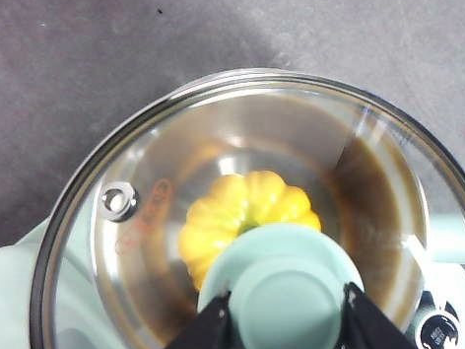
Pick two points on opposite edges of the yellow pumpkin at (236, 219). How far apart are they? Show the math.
True size ≈ 5.1 cm
Opposite edges: (178, 248), (300, 188)
Size in pixels = √((300 − 178)² + (248 − 188)²) = 136 px
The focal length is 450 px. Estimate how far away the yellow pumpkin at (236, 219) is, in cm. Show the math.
Distance = focal length × true size ÷ size in pixels = 450 × 5.1 ÷ 136 = 16.9 cm
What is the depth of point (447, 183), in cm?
17.0
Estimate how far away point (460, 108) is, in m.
0.382
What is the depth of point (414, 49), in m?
0.382
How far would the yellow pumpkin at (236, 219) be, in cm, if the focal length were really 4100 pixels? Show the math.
Distance = focal length × true size ÷ size in pixels = 4100 × 5.1 ÷ 136 = 153.8 cm
